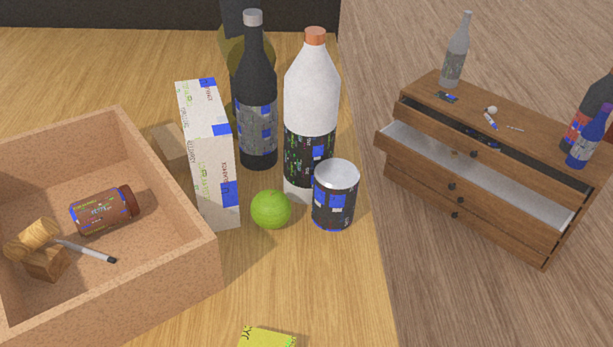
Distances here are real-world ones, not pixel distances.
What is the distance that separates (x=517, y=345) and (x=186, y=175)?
1.273m

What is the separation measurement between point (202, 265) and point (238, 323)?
0.101m

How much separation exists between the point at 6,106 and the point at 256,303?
2.519 ft

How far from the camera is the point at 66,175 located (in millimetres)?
819

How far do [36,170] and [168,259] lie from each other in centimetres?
38.3

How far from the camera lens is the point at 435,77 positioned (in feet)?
6.137

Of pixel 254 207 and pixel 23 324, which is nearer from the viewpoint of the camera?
pixel 23 324

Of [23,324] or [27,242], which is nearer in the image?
[23,324]

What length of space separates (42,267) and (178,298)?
0.206 m

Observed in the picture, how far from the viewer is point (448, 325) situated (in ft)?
5.054

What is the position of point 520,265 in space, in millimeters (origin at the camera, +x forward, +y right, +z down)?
(1742, 833, 360)

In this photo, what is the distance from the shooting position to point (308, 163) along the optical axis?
74.5 centimetres

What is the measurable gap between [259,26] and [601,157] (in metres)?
1.360

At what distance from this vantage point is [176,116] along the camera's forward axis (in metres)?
0.997

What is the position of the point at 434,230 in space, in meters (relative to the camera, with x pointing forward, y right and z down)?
(1.857, 0.531, 0.239)

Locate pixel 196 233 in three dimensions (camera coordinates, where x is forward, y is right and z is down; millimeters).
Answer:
(625, -153, 85)

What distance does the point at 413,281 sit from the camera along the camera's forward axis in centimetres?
166.9

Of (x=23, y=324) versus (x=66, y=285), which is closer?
(x=23, y=324)

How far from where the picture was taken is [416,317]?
155.8 cm

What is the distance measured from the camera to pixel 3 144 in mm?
722

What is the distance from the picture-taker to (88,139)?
2.641 feet
